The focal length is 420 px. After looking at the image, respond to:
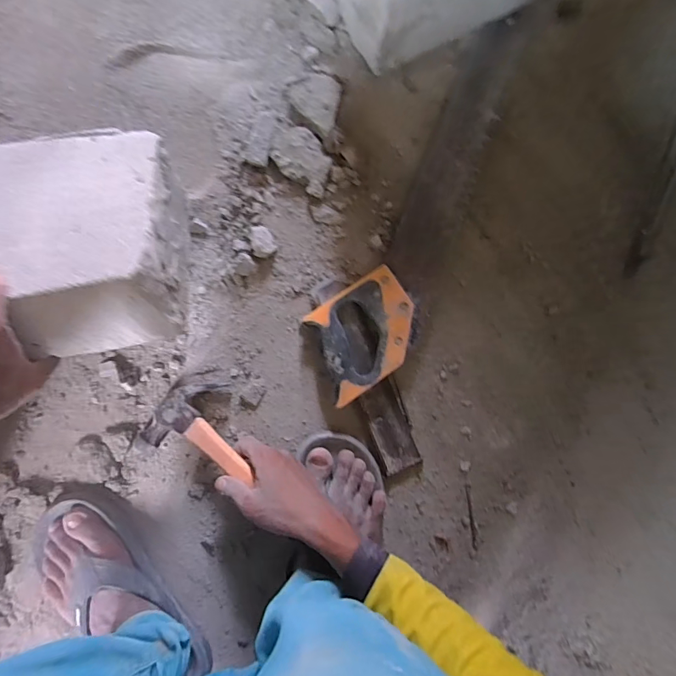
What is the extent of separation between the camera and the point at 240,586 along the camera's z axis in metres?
0.531

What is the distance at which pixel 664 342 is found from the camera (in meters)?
0.485

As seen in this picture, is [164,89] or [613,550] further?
[164,89]

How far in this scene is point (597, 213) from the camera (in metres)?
0.550

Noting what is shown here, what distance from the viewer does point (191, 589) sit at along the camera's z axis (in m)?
0.528

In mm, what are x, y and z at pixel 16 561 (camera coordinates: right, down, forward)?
(-391, 271, 508)

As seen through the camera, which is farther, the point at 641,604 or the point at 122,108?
the point at 122,108

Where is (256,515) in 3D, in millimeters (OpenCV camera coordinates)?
(-84, 181, 433)

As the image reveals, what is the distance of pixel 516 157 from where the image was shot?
52.7 cm

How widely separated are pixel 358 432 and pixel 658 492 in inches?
11.81

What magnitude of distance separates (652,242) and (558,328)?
154 mm

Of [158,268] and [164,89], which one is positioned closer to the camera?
[158,268]

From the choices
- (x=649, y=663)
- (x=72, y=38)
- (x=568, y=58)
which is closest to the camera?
(x=649, y=663)

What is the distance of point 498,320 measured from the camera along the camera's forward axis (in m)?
0.538

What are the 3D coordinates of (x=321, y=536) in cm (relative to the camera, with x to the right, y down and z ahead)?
(-1.7, 19.0, 40.9)

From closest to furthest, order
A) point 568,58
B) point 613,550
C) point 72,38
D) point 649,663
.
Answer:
point 649,663 → point 613,550 → point 72,38 → point 568,58

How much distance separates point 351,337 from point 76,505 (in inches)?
15.06

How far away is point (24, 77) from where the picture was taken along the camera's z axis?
477 mm

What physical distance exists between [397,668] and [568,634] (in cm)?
34.7

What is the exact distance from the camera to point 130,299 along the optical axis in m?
0.363

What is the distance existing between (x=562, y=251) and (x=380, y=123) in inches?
11.20

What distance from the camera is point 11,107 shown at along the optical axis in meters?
0.480

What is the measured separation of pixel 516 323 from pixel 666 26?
0.422 meters
